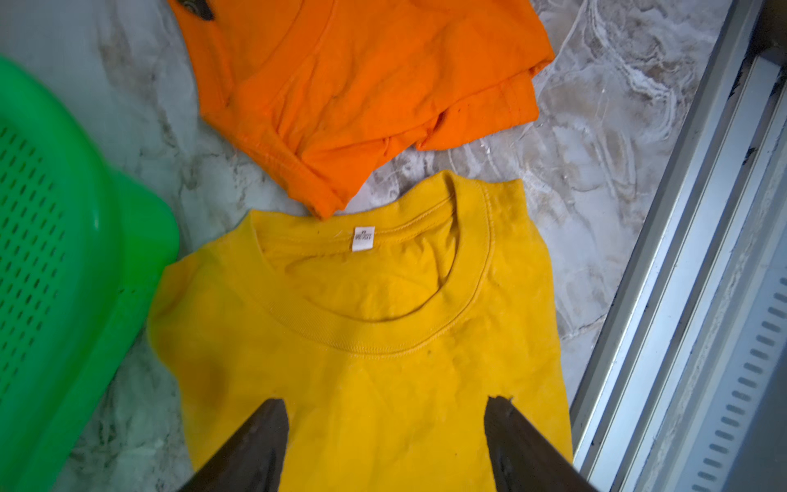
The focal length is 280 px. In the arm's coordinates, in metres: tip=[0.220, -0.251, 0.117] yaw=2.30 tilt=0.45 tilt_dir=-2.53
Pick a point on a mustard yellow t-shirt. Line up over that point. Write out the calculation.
Mustard yellow t-shirt: pixel (383, 341)
Spot straight below the gripper: (382, 330)
Gap right in the image ≈ 0.000 m
Gap up in the image ≈ -0.006 m
Image right, in the arm's axes = (cos(yaw), sin(yaw)) = (cos(2.30), sin(2.30)) = (-0.666, 0.746)
Image up, in the arm's axes = (-sin(yaw), cos(yaw)) = (-0.746, -0.666)
Move = gap right × image right + gap up × image up = 0.000 × (-0.666, 0.746) + (-0.006) × (-0.746, -0.666) = (0.004, 0.004) m
New position = tip + move = (0.220, -0.251) + (0.004, 0.004) = (0.224, -0.247) m
Distance to move = √(0.004² + 0.004²) = 0.006 m
Lined up to begin with (within 0.02 m)? 0.006 < 0.02, so yes
